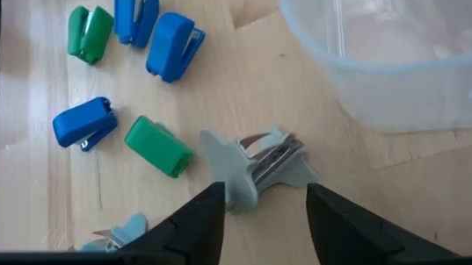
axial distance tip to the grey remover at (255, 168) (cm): 2.9
